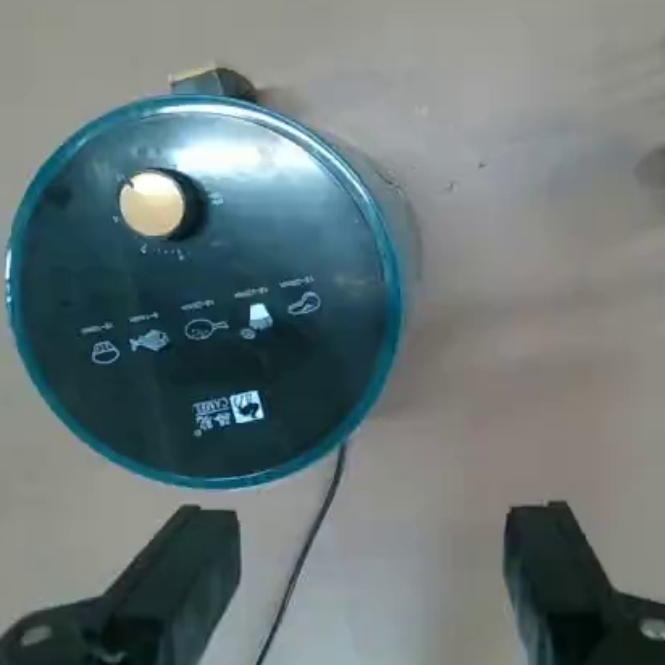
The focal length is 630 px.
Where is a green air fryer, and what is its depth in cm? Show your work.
Position in the image: (217, 355)
Edges: (36, 173), (375, 403)
Size in pixels = √((375 - 36)² + (403 - 173)²) = 410 px
Physical size ≈ 21.1 cm
Distance = focal length · physical size / size in pixels = 630 · 21.1 / 410 = 32.4 cm
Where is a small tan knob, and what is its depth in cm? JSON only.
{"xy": [155, 202], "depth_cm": 29.7}
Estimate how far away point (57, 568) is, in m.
0.64
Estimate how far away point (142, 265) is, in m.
0.32
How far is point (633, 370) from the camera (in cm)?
59.1
